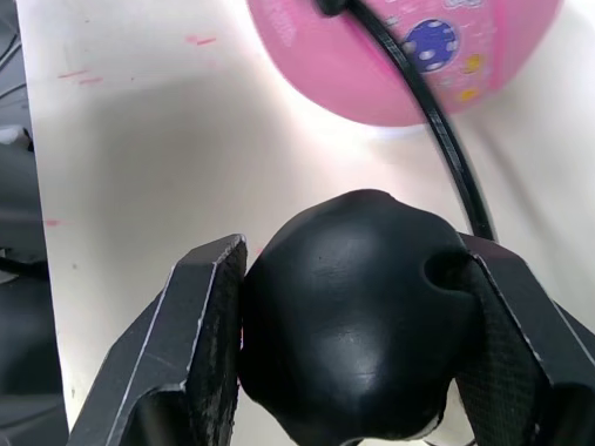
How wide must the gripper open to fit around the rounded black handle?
My estimate is 0.041 m.
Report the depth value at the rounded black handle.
0.072 m.
